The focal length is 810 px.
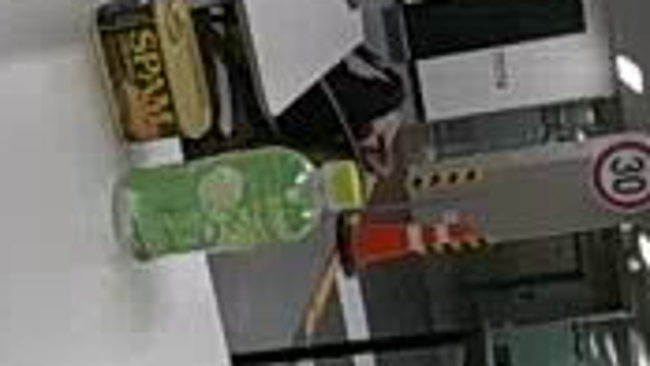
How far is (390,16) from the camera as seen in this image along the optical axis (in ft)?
35.498

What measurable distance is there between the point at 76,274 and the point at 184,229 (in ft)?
0.252

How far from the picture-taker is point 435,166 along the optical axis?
879.5 centimetres

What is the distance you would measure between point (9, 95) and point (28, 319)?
11.7 cm

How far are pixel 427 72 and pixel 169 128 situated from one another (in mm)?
10721

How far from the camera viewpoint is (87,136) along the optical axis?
0.507 m

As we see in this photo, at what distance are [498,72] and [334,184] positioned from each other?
35.176 feet

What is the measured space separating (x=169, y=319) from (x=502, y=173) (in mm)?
8191

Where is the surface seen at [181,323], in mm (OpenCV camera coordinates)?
(-105, 102, 606)

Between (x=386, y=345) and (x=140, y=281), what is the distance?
64.66 inches

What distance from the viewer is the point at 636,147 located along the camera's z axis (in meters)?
4.903

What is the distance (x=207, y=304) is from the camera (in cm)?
66.4

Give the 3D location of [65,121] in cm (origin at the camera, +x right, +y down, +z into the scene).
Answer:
(-15.4, -3.7, 48.2)

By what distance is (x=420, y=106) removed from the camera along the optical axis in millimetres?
11191

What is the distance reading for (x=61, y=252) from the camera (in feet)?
1.514

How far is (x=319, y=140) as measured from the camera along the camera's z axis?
2.100m

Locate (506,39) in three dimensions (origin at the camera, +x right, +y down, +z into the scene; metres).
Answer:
(2.424, -1.933, 10.712)

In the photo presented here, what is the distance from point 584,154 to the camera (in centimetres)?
835.6
